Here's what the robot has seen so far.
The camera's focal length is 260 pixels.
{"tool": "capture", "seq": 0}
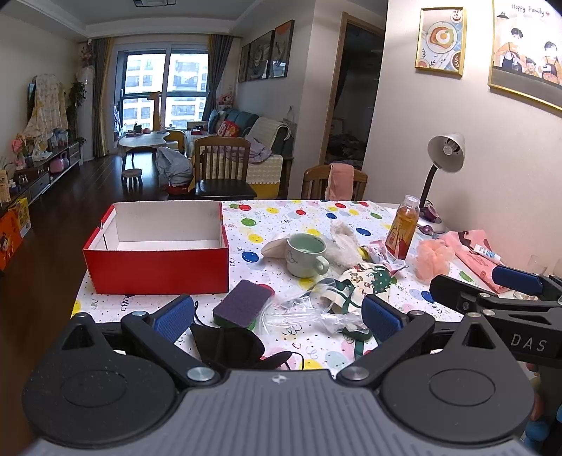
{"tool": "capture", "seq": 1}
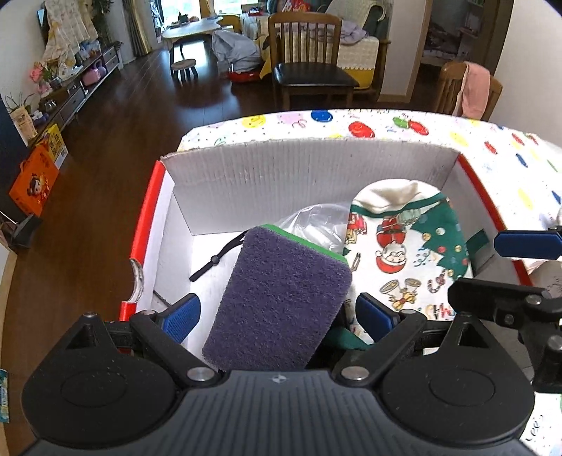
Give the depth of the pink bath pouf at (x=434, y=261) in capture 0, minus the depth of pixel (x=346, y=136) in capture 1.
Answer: 20.8 cm.
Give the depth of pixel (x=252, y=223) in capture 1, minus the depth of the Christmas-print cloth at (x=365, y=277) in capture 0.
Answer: -25.6 cm.
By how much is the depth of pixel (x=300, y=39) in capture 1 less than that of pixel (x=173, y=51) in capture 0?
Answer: 253.1 cm.
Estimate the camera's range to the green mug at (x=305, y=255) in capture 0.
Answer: 52.9 cm.
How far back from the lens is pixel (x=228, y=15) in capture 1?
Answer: 293.5 cm.
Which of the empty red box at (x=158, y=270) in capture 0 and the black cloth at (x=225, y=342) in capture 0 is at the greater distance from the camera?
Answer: The empty red box.
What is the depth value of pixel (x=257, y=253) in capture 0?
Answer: 63.5 cm.
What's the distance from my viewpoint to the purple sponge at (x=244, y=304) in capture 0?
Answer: 43.7 cm.
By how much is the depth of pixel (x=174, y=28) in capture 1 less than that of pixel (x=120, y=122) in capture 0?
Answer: 181.8 cm.
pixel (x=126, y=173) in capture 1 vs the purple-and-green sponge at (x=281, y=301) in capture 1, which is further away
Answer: Pixel (x=126, y=173) in capture 1.
